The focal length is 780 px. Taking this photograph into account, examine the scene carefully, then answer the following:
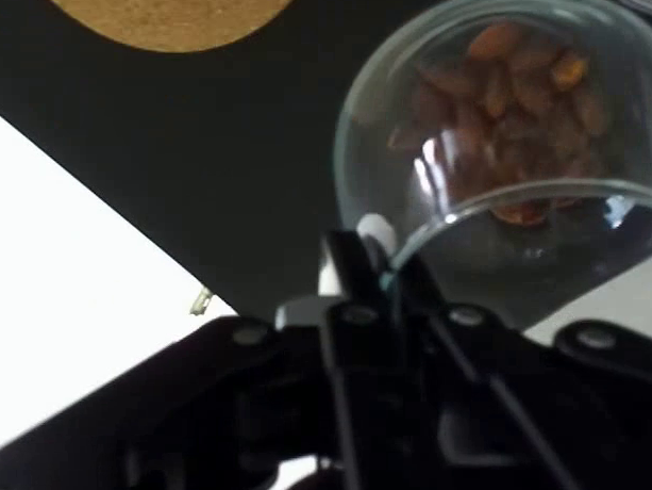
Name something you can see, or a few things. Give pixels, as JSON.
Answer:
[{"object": "glass", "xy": [536, 100]}]

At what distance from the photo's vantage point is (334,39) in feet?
1.34

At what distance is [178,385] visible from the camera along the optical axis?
108 mm

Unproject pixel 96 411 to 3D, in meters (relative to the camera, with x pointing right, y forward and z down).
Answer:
(-0.030, 0.101, 0.022)

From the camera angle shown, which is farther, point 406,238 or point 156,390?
point 406,238

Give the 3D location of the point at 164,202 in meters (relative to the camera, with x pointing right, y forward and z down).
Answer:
(-0.105, 0.495, -0.027)

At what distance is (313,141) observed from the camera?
448mm

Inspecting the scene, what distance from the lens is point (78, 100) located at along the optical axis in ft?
1.50

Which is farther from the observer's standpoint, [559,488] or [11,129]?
[11,129]

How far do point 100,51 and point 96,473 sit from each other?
386 millimetres

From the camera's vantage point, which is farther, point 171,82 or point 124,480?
point 171,82

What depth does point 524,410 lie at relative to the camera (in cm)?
10.3

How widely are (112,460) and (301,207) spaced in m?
0.39

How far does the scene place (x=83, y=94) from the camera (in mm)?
456

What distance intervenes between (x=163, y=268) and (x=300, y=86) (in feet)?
0.80

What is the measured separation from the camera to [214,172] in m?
0.47

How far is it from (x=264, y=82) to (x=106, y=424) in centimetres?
35.0

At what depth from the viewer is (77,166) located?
1.608 feet
